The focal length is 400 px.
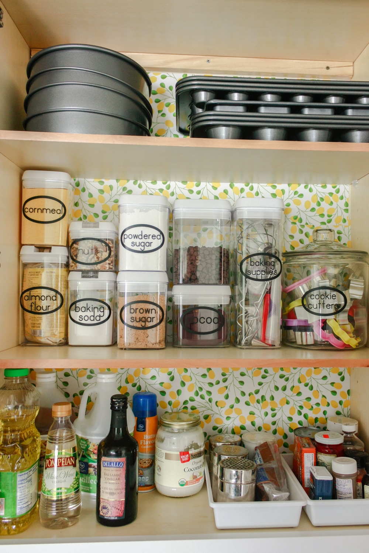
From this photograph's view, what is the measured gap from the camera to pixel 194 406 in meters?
1.21

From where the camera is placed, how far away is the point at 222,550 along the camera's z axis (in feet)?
2.89

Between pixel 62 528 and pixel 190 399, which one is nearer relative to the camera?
pixel 62 528

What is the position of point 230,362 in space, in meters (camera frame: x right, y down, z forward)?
(0.10, 0.19, 0.87)

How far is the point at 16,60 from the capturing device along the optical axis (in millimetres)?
1068

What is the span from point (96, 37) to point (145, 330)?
2.78ft

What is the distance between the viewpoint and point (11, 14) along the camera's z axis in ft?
3.34

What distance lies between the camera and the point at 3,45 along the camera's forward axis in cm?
98

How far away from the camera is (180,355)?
0.91 metres

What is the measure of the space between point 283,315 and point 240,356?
26 centimetres

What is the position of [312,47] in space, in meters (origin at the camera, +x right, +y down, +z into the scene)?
(0.38, -0.68, 1.17)

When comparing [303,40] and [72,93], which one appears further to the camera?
[303,40]

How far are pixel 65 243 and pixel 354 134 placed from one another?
0.78 meters

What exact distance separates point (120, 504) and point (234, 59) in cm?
128

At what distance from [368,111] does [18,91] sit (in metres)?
0.91

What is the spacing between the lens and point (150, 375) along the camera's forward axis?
1205mm

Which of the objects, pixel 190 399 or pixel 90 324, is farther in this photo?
pixel 190 399

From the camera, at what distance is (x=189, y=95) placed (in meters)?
1.00

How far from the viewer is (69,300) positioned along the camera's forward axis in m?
1.05

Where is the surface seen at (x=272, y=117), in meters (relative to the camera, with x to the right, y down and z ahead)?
(0.21, -0.38, 0.94)

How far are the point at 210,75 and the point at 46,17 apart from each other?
458mm
